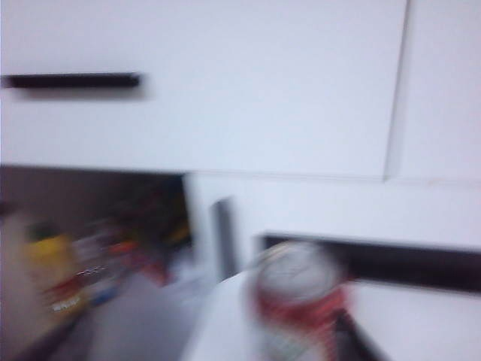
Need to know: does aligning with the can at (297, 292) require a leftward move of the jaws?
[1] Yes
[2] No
2
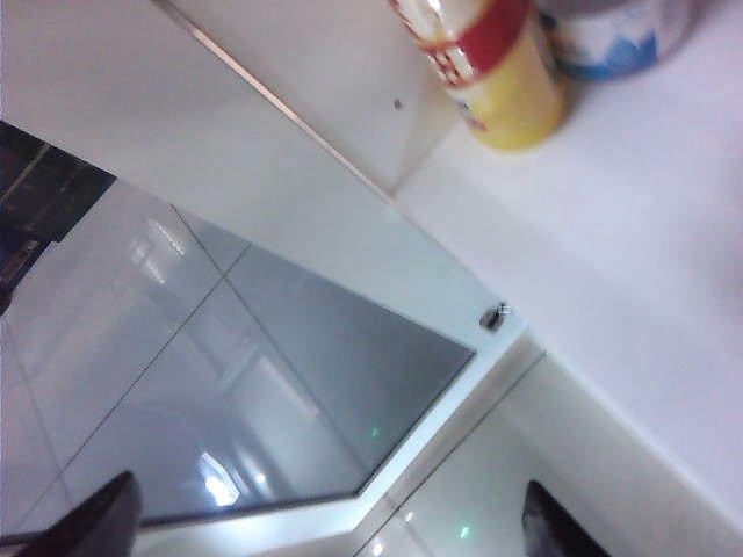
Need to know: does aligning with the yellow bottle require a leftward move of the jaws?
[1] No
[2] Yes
1
